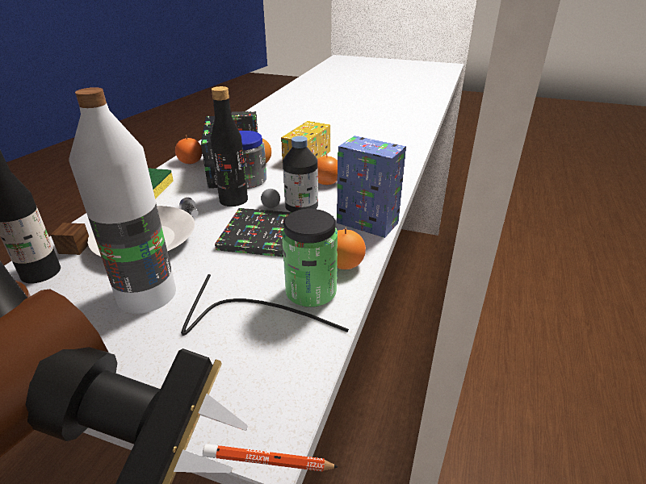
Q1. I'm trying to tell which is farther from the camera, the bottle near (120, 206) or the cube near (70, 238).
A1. The cube is further away.

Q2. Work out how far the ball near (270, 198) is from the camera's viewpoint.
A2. I'd estimate 90.5 centimetres.

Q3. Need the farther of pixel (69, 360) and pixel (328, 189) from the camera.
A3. Pixel (328, 189) sits farther back.

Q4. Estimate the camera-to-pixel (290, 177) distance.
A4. Roughly 87.4 centimetres.

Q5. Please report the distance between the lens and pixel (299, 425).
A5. Roughly 51.4 centimetres.

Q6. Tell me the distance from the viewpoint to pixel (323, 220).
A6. It's roughly 63.6 centimetres from the lens.

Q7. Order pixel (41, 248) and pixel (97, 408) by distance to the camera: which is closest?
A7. The nearer one is pixel (97, 408).

